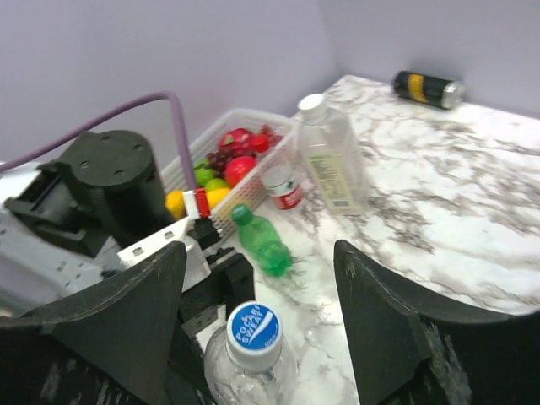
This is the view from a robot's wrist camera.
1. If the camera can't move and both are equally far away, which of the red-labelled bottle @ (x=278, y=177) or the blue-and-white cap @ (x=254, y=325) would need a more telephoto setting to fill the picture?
the blue-and-white cap
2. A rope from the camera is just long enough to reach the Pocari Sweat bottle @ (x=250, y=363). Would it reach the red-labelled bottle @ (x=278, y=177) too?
no
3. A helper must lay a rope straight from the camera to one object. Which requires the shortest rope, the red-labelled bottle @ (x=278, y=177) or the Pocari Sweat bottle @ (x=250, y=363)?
the Pocari Sweat bottle
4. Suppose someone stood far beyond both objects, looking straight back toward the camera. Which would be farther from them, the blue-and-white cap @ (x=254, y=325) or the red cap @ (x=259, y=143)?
the blue-and-white cap
